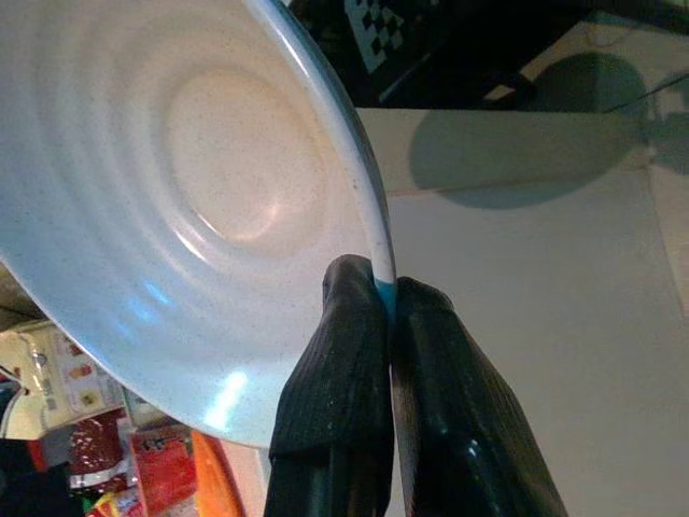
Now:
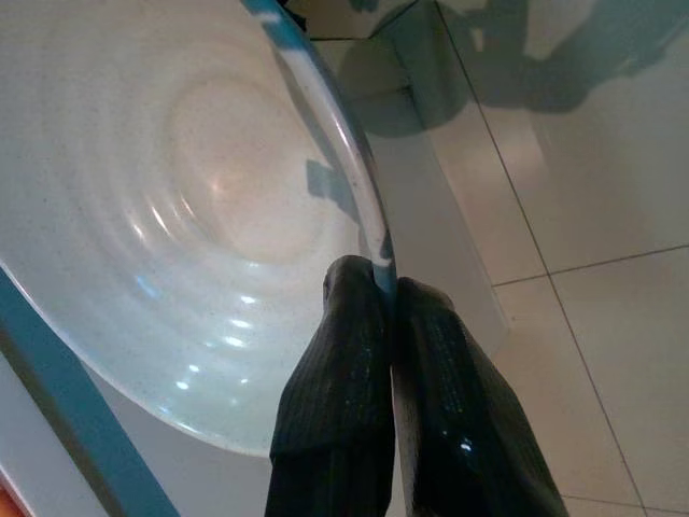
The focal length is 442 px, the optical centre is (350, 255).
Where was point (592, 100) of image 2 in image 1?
out of view
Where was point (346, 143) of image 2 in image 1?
moved
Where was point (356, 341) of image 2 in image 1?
on the gripper
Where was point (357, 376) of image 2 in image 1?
on the gripper
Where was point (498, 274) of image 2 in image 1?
out of view
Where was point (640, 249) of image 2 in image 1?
out of view
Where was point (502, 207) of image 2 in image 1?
out of view
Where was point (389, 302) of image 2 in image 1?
on the gripper
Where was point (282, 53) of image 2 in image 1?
moved
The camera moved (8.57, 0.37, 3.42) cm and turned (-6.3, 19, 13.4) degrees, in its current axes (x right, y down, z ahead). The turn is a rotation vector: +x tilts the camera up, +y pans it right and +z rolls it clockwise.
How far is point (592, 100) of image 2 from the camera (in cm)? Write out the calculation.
Match in image 1: out of view, so can't triangulate
Depth by eye ≈ 66.3 cm
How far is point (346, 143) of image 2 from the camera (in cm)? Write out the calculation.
Match in image 1: it moved, so can't triangulate
Depth by eye ≈ 7.0 cm
